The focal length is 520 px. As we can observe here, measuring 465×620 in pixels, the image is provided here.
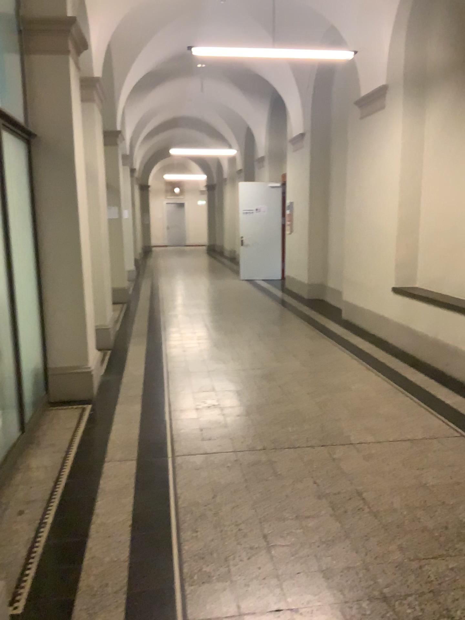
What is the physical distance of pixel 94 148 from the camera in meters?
4.83

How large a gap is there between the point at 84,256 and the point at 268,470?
98.3 inches

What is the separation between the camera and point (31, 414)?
3793 mm

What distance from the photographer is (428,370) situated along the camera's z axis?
4859mm

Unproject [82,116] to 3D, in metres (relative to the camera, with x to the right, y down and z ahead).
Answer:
(-1.29, -1.61, 4.47)

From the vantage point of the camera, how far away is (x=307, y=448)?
3426 millimetres

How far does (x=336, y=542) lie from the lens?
244cm

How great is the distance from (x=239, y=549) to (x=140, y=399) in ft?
6.91

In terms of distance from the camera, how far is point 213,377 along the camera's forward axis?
15.8 feet

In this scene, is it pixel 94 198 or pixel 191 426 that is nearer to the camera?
pixel 191 426

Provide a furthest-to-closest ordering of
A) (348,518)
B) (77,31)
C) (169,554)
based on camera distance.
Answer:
(77,31) > (348,518) > (169,554)

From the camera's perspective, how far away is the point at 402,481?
2.97 metres

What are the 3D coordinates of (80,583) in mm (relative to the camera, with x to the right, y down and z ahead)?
(-640, 1185, 2188)

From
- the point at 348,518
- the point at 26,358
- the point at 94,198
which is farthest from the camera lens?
the point at 94,198

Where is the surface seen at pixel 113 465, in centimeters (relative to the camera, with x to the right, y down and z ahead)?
(-73, 101, 323)

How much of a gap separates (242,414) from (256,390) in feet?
1.79

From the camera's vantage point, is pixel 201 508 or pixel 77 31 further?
pixel 77 31

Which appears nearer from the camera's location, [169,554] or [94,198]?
[169,554]

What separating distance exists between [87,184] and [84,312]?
1.15 m

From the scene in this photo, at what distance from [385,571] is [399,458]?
1124 mm

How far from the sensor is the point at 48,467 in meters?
3.18

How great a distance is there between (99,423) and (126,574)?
1723 mm

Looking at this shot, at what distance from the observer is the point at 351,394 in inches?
173
